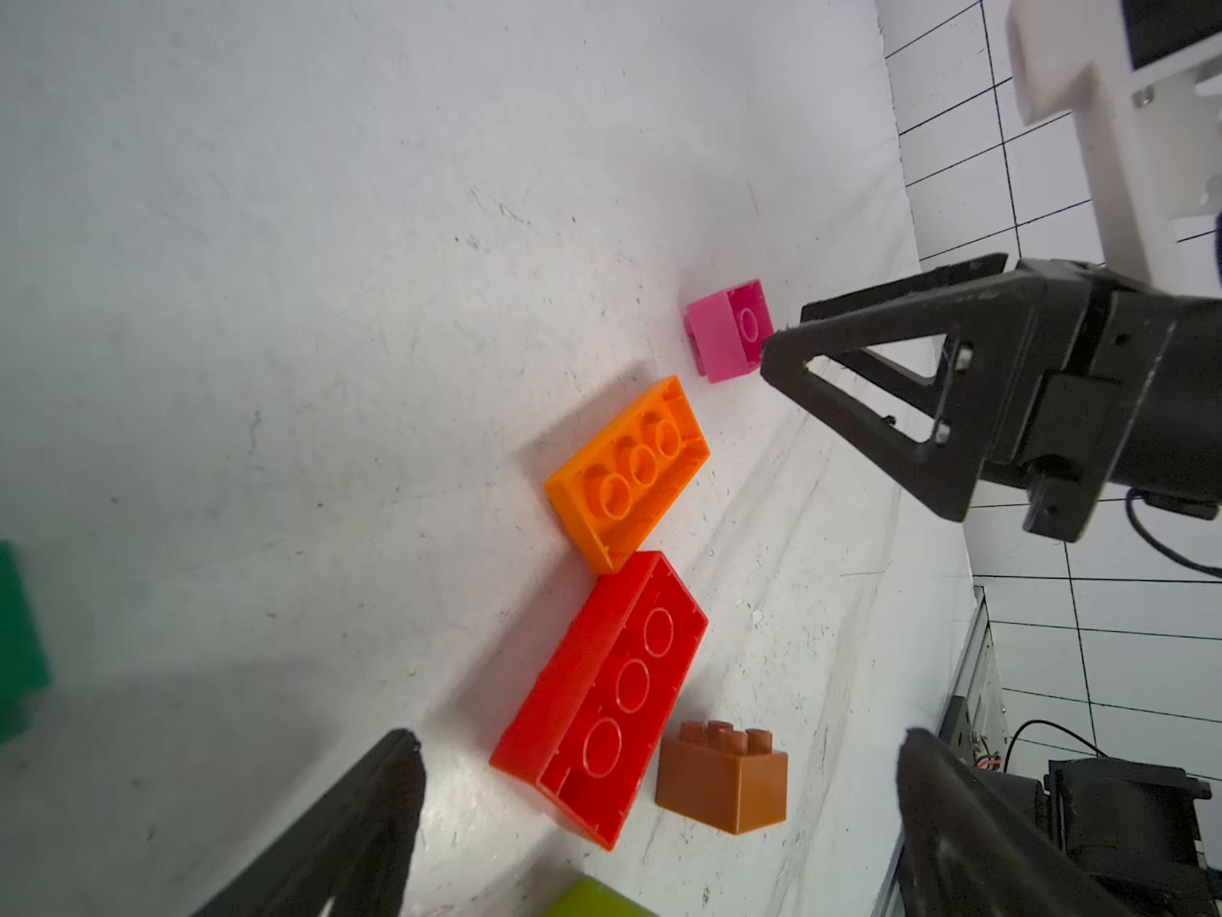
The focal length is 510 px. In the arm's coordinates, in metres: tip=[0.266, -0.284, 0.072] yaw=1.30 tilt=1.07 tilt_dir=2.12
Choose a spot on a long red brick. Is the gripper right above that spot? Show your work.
Long red brick: pixel (605, 697)
Spot straight below the gripper: (489, 710)
Offset right in the image ≈ 0.023 m
Offset up in the image ≈ 0.001 m
Image right, in the arm's axes = (cos(yaw), sin(yaw)) = (cos(1.30), sin(1.30)) = (0.267, 0.964)
Image up, in the arm's axes = (-sin(yaw), cos(yaw)) = (-0.964, 0.267)
Move = offset right × image right + offset up × image up = 0.023 × (0.267, 0.964) + 0.001 × (-0.964, 0.267) = (0.005, 0.022) m
Target = tip + move = (0.266, -0.284) + (0.005, 0.022) = (0.271, -0.262) m
Length of the move = √(0.005² + 0.022²) = 0.023 m
Lined up (within 0.02 m)? 0.023 ≥ 0.02, so no
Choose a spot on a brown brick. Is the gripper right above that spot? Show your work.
Brown brick: pixel (723, 777)
Spot straight below the gripper: (489, 710)
Offset right in the image ≈ 0.067 m
Offset up in the image ≈ -0.026 m
Image right, in the arm's axes = (cos(yaw), sin(yaw)) = (cos(1.30), sin(1.30)) = (0.267, 0.964)
Image up, in the arm's axes = (-sin(yaw), cos(yaw)) = (-0.964, 0.267)
Move = offset right × image right + offset up × image up = 0.067 × (0.267, 0.964) + (-0.026) × (-0.964, 0.267) = (0.043, 0.058) m
Target = tip + move = (0.266, -0.284) + (0.043, 0.058) = (0.309, -0.226) m
Length of the move = √(0.043² + 0.058²) = 0.072 m
Lined up (within 0.02 m)? 0.072 ≥ 0.02, so no
